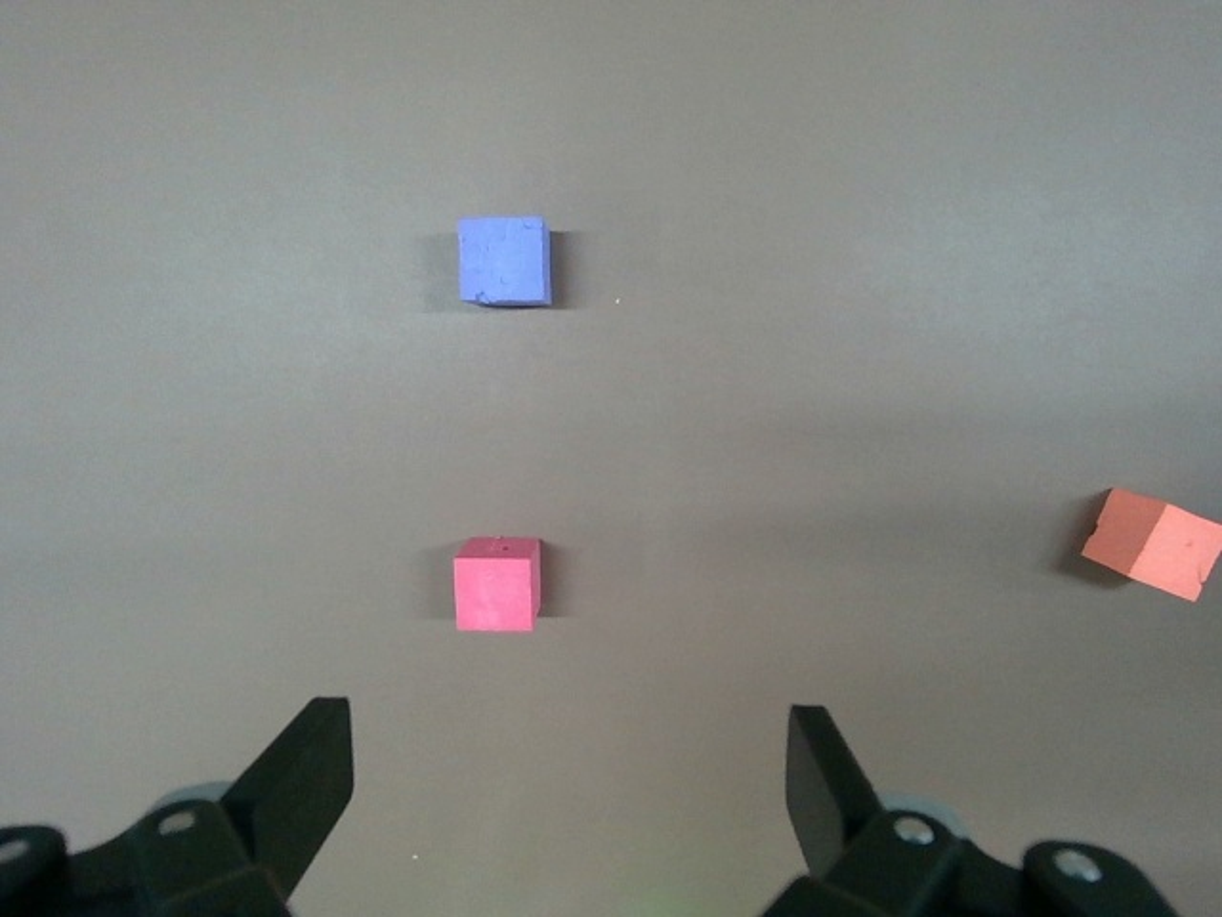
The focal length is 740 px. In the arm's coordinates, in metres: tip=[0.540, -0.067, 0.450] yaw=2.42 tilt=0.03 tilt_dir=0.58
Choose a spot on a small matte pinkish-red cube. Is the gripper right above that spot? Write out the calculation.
Small matte pinkish-red cube: at (499, 597)
Where the gripper would land: (610, 474)
Offset right in the image ≈ -0.087 m
Offset up in the image ≈ -0.086 m
Image right, in the arm's axes = (cos(yaw), sin(yaw)) = (cos(2.42), sin(2.42)) = (-0.751, 0.661)
Image up, in the arm's axes = (-sin(yaw), cos(yaw)) = (-0.661, -0.751)
Move = offset right × image right + offset up × image up = -0.087 × (-0.751, 0.661) + (-0.086) × (-0.661, -0.751) = (0.122, 0.007) m
Goal = tip + move = (0.540, -0.067) + (0.122, 0.007) = (0.662, -0.060) m
Length of the move = √(0.122² + 0.007²) = 0.122 m
Lined up (within 0.02 m)? 0.122 ≥ 0.02, so no
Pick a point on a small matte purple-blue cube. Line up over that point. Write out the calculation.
Small matte purple-blue cube: at (503, 249)
Where the gripper would land: (610, 474)
Offset right in the image ≈ -0.072 m
Offset up in the image ≈ 0.174 m
Image right, in the arm's axes = (cos(yaw), sin(yaw)) = (cos(2.42), sin(2.42)) = (-0.751, 0.661)
Image up, in the arm's axes = (-sin(yaw), cos(yaw)) = (-0.661, -0.751)
Move = offset right × image right + offset up × image up = -0.072 × (-0.751, 0.661) + 0.174 × (-0.661, -0.751) = (-0.061, -0.178) m
Goal = tip + move = (0.540, -0.067) + (-0.061, -0.178) = (0.479, -0.245) m
Length of the move = √((-0.061)² + (-0.178)²) = 0.188 m
Lined up before the move (within 0.02 m)? 0.188 ≥ 0.02, so no
